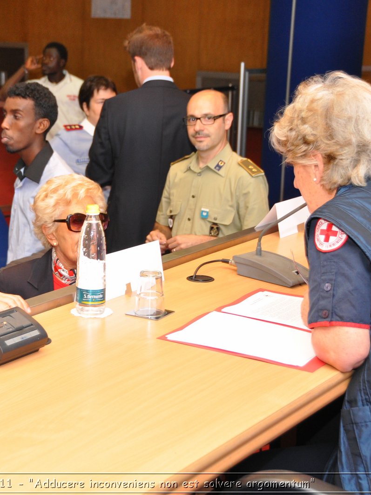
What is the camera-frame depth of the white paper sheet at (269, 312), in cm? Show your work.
Edge pixels: (221, 309), (308, 328)
Actual size across the view ~ 29.4 cm
Size in the image = sqrt((308 - 221)**2 + (328 - 309)**2) = 89 px
Focal length ~ 710 px
Depth = focal length * actual size / size in the image = 710 * 29.4 / 89 = 234.5 cm
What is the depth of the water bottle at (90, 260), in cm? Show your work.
Edge pixels: (91, 204), (90, 317)
Actual size across the view ~ 35.7 cm
Size in the image = sqrt((91 - 90)**2 + (317 - 204)**2) = 113 px
Depth = focal length * actual size / size in the image = 710 * 35.7 / 113 = 224.3 cm
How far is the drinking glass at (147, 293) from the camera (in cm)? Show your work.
Edge pixels: (149, 269), (149, 317)
Actual size across the view ~ 15.4 cm
Size in the image = 317 - 269 = 48 px
Depth = focal length * actual size / size in the image = 710 * 15.4 / 48 = 227.8 cm
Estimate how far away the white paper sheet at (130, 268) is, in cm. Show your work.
Edge pixels: (106, 277), (162, 262)
Actual size across the view ~ 20.0 cm
Size in the image = sqrt((162 - 106)**2 + (277 - 262)**2) = 58 px
Depth = focal length * actual size / size in the image = 710 * 20.0 / 58 = 244.8 cm
